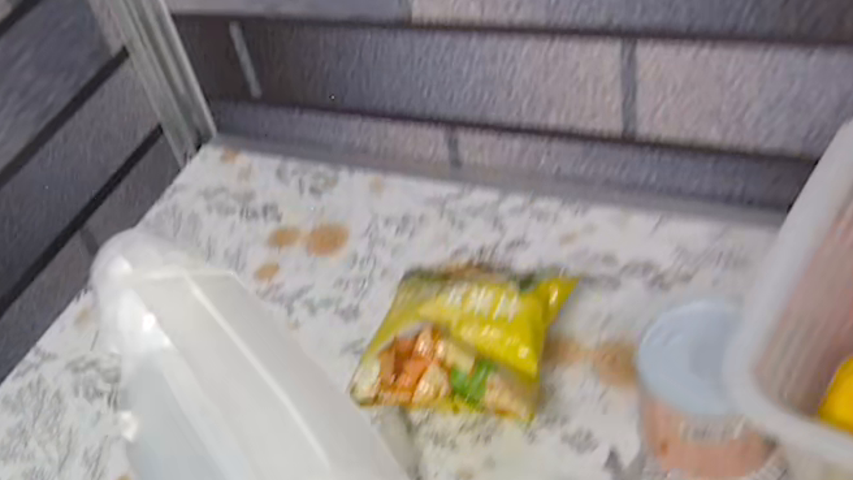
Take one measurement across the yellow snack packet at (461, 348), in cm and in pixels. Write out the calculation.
Physical span ≈ 9.7 cm
Edges: (456, 410), (470, 266)
Span in the image = sqrt((470 - 456)^2 + (410 - 266)^2) = 145 px
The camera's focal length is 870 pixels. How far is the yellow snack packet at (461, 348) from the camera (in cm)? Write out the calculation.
Distance from the camera = focal length * physical span / span in the image = 870 * 9.7 / 145 = 58.2 cm
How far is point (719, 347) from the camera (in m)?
0.470
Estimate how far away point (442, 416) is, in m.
0.573
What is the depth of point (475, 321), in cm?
56.1
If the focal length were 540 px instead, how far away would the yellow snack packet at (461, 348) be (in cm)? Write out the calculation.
Distance from the camera = focal length * physical span / span in the image = 540 * 9.7 / 145 = 36.1 cm
